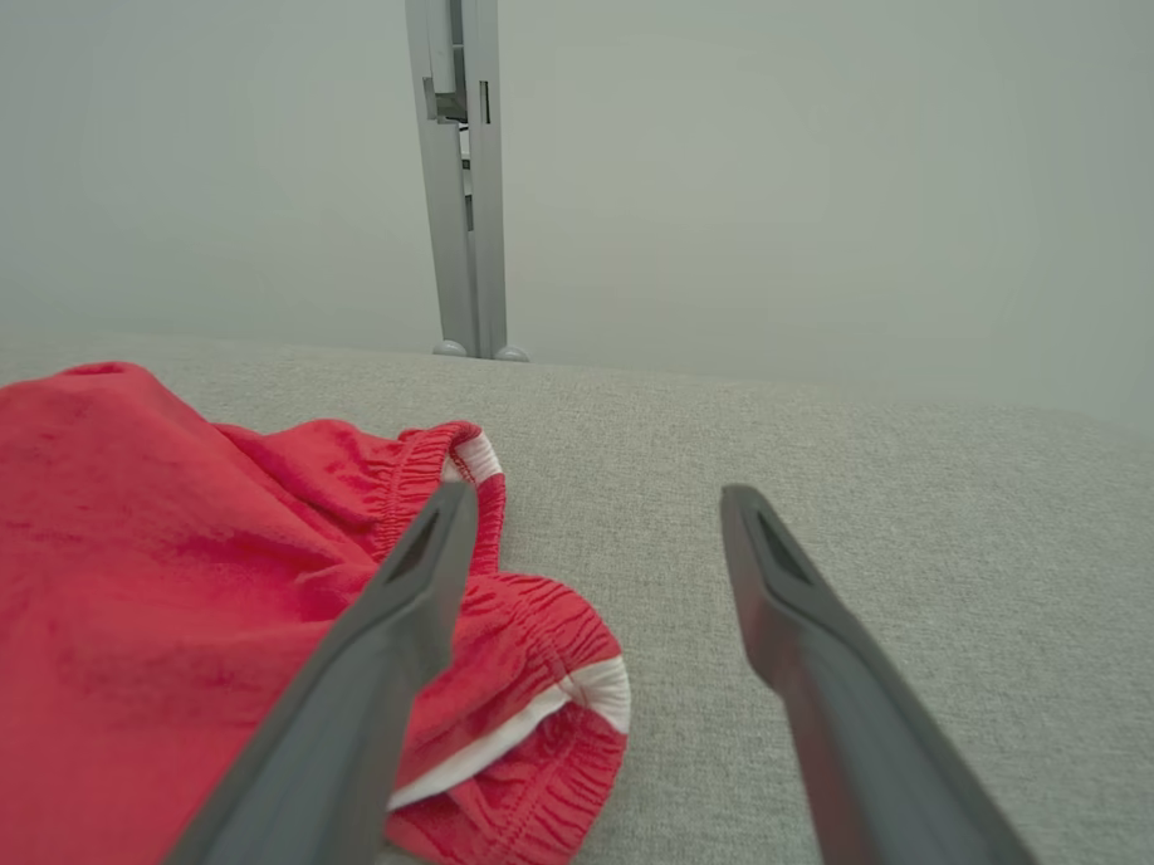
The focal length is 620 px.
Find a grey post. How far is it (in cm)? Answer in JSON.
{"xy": [450, 179], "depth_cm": 60.7}
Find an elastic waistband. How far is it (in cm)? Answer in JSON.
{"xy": [551, 704], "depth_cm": 15.3}
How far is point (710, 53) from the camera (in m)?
0.530
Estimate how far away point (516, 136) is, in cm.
57.9
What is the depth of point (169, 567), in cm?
18.6
